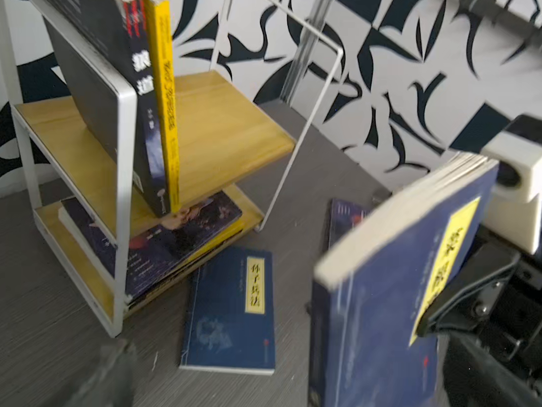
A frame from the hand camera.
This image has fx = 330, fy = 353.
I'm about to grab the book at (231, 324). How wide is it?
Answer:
Around 0.130 m
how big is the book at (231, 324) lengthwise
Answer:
Around 0.185 m
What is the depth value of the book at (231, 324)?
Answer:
Around 0.494 m
